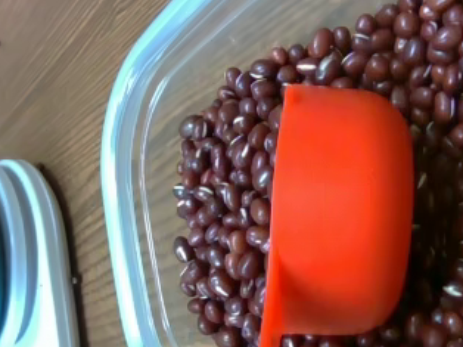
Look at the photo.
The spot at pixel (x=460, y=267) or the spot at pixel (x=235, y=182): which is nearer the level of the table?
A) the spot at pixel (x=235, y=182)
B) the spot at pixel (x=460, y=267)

B

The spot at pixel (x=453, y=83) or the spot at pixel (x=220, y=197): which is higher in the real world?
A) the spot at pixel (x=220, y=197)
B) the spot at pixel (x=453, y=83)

A

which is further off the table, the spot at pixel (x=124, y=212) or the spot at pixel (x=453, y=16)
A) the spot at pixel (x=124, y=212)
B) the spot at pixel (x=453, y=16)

A

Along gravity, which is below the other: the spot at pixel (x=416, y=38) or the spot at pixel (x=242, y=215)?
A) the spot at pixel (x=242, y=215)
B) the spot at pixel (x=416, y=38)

B

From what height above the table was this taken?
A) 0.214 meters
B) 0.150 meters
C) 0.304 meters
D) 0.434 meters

B

